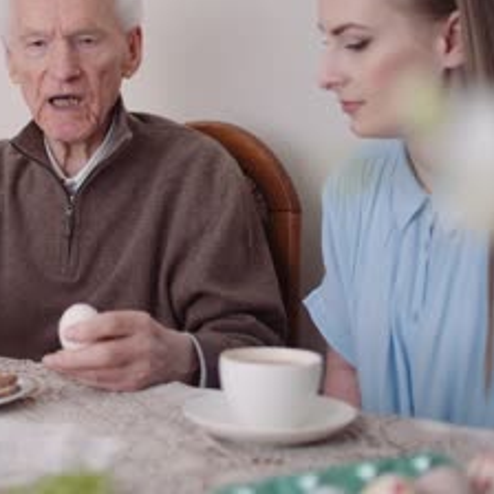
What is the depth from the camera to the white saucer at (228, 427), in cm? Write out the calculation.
Edge pixels: (182, 411), (354, 421)
Physical span parallel to the image plane ≈ 16.2 cm
Apparent span = √((354 - 182)² + (421 - 411)²) = 172 px
Focal length ≈ 1040 px
Distance from the camera = focal length · physical span / apparent span = 1040 · 16.2 / 172 = 98.0 cm
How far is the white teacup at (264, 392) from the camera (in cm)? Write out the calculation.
Edge pixels: (220, 387), (319, 387)
Physical span parallel to the image plane ≈ 9.1 cm
Apparent span = 319 - 220 = 99 px
Distance from the camera = focal length · physical span / apparent span = 1040 · 9.1 / 99 = 95.6 cm
